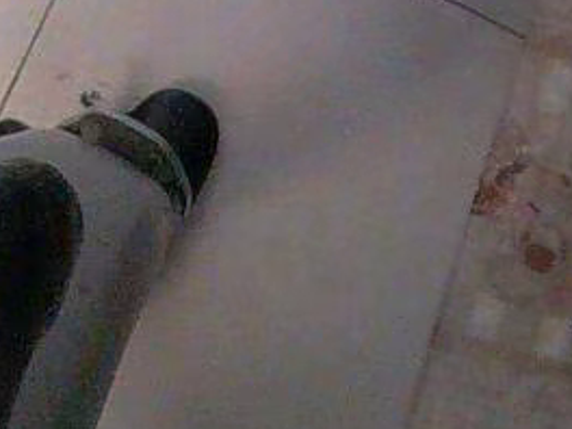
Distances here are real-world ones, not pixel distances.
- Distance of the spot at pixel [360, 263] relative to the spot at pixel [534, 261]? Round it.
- The 3D distance between the spot at pixel [534, 261] and the spot at pixel [360, 263] comes to 0.12 meters.
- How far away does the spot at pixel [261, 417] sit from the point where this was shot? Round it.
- The estimated depth of the spot at pixel [261, 417] from the camera is 0.65 meters.
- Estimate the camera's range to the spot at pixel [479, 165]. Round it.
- By my estimate, the spot at pixel [479, 165] is 0.62 meters from the camera.
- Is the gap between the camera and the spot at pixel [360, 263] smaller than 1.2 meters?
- yes
